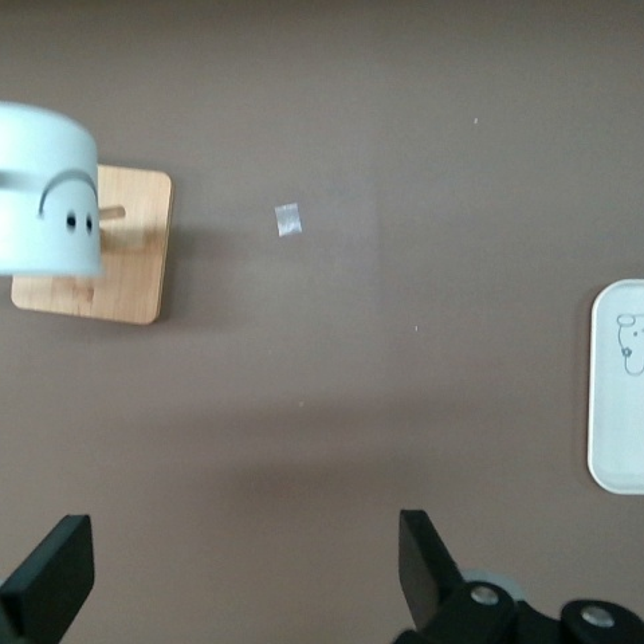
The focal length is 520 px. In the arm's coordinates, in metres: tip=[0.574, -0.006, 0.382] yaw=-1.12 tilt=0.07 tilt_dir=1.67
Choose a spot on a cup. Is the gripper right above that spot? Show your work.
Cup: pixel (14, 204)
Where the gripper would land: (298, 363)
Offset right in the image ≈ -0.137 m
Offset up in the image ≈ 0.123 m
Image right, in the arm's axes = (cos(yaw), sin(yaw)) = (cos(-1.12), sin(-1.12)) = (0.436, -0.900)
Image up, in the arm's axes = (-sin(yaw), cos(yaw)) = (0.900, 0.436)
Move = offset right × image right + offset up × image up = -0.137 × (0.436, -0.900) + 0.123 × (0.900, 0.436) = (0.051, 0.177) m
New position = tip + move = (0.574, -0.006) + (0.051, 0.177) = (0.625, 0.171) m
Length of the move = √(0.051² + 0.177²) = 0.184 m
Lined up (within 0.02 m)? 0.184 ≥ 0.02, so no
